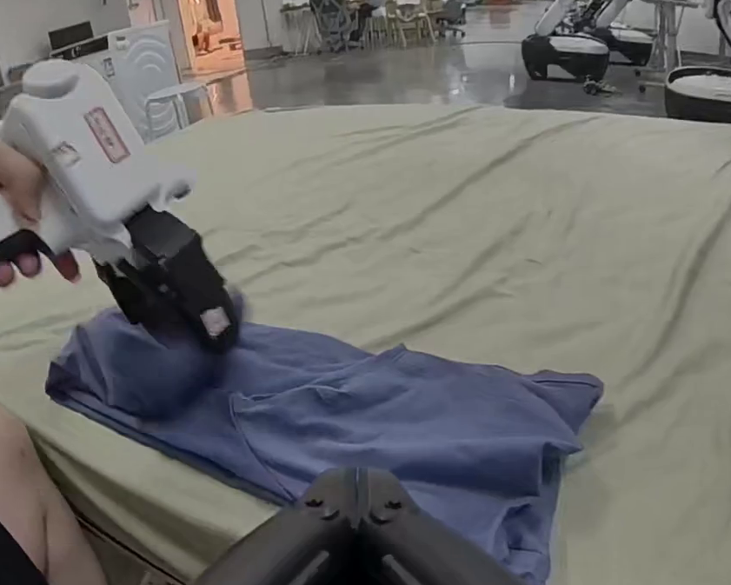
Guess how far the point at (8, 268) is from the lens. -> The depth is 26.7 centimetres.
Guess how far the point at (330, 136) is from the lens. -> The depth is 106.6 centimetres.
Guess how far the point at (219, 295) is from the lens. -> The depth is 33.9 centimetres.
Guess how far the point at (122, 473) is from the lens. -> The depth is 33.9 centimetres.
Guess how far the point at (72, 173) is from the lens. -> The depth is 26.4 centimetres.
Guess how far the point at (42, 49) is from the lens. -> The depth is 564.7 centimetres.
